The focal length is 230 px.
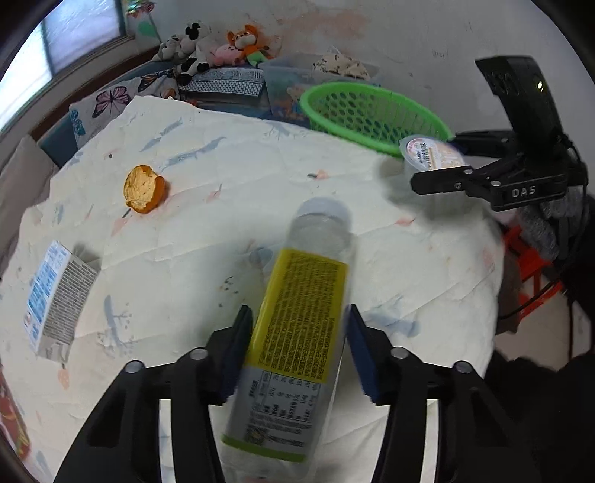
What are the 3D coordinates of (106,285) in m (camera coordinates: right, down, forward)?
(-0.179, 0.031, 0.158)

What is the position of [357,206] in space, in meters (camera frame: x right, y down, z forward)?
(0.057, -0.044, 0.205)

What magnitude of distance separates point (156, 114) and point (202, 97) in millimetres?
878

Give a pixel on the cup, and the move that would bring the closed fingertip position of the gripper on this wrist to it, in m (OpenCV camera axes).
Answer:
(431, 152), offset (0.122, -0.125, 0.036)

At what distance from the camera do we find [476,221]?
0.202 m

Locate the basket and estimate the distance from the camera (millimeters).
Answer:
[372,112], 415 millimeters

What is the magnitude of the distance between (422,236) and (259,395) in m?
0.188

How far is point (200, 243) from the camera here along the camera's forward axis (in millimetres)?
183

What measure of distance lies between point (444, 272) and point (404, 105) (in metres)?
0.393

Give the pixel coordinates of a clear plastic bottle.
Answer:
(298, 327)

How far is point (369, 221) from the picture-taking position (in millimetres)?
196

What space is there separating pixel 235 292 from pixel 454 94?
1063mm

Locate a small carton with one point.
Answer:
(56, 294)

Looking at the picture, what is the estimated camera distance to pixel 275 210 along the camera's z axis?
0.201m

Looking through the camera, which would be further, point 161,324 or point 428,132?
point 428,132

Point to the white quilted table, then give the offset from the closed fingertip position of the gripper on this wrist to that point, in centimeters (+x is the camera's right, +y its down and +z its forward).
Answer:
(223, 242), offset (-6.1, -4.4, 5.3)

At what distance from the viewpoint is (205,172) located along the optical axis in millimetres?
228

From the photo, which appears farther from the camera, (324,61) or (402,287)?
(324,61)

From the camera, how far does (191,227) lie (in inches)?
7.53

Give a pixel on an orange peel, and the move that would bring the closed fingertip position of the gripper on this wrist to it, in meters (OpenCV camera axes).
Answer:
[143,190], offset (-0.162, -0.101, 0.066)

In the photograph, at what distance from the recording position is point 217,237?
18.6cm

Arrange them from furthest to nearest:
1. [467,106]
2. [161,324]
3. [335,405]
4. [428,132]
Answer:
1. [467,106]
2. [428,132]
3. [161,324]
4. [335,405]

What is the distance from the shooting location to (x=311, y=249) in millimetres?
118
